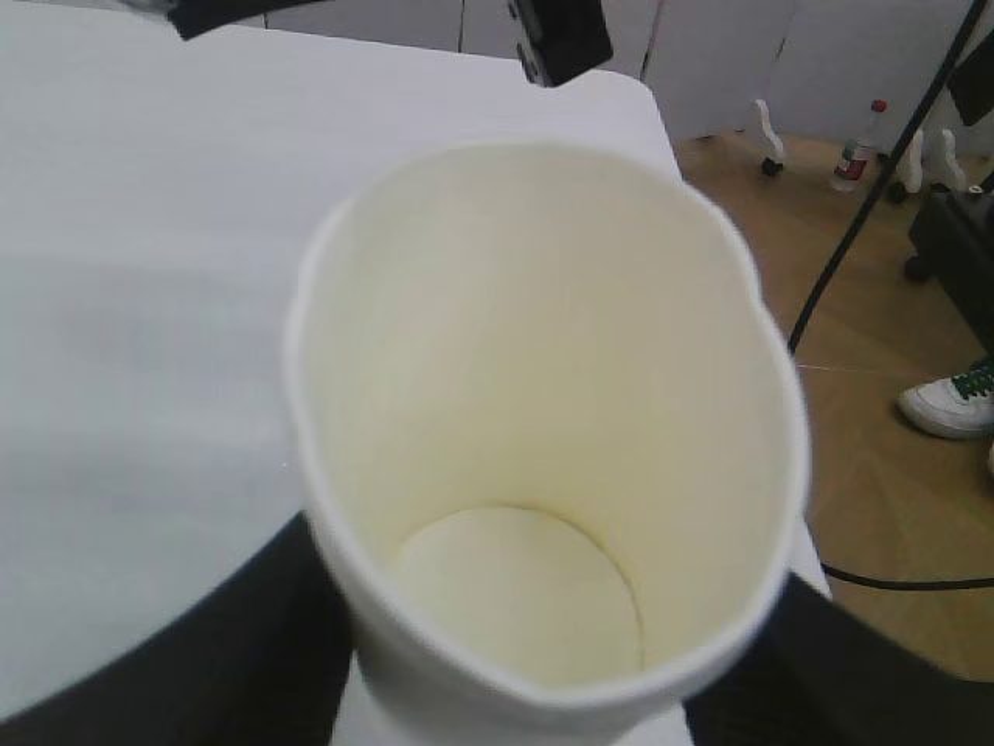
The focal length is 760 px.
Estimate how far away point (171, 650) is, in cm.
6.7
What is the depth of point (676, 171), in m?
0.418
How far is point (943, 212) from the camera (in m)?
0.328
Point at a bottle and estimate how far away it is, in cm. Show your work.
Position in the image: (861, 148)
Edges: (838, 190), (882, 101)
Size in pixels = √((882 - 838)² + (190 - 101)²) = 99 px
Physical size ≈ 24.0 cm
Depth = focal length × physical size / size in pixels = 760 × 24.0 / 99 = 184.2 cm
